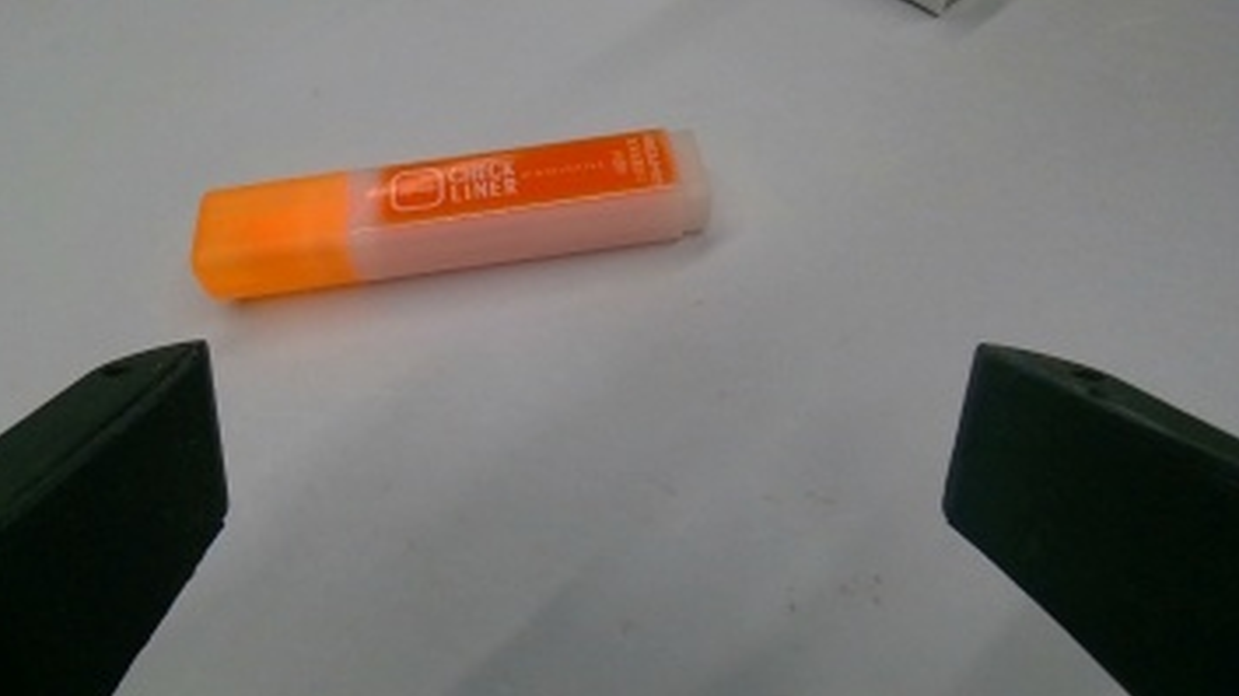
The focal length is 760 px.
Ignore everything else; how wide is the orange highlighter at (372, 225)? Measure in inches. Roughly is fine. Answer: Looks like 1 inch.
